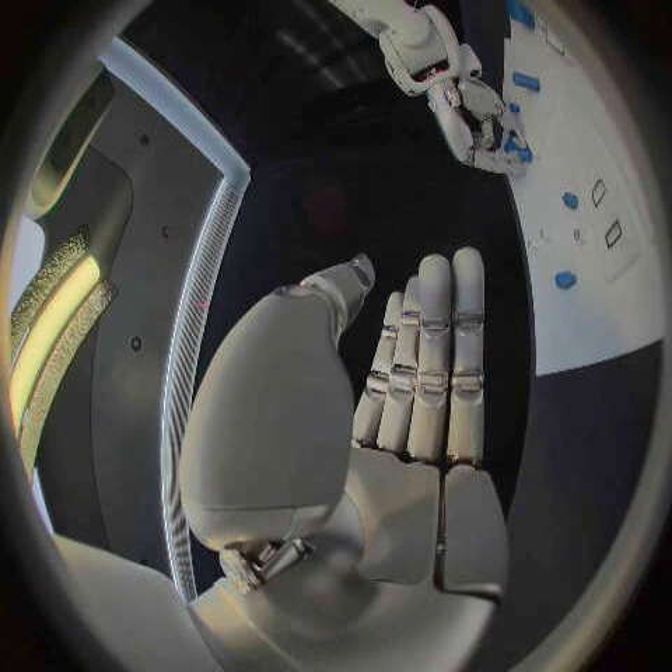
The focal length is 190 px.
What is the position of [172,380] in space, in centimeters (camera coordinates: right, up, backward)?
(-102.1, -21.5, -89.2)

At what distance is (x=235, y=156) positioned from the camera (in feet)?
4.45

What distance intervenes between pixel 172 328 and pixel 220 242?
2.042ft

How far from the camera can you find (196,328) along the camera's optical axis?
1050 mm

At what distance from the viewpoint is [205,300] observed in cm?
110.9

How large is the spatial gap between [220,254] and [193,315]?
428 mm

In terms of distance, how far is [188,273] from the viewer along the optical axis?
103.1 cm

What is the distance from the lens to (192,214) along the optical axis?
3.469 ft

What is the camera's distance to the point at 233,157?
1329mm

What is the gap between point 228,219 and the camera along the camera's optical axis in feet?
4.20

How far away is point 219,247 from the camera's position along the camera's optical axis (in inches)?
47.61

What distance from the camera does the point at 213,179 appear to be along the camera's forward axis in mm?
1185

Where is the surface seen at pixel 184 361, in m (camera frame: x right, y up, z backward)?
(-0.977, -0.129, -0.962)

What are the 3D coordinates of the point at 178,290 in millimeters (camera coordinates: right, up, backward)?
(-1055, 243, -974)
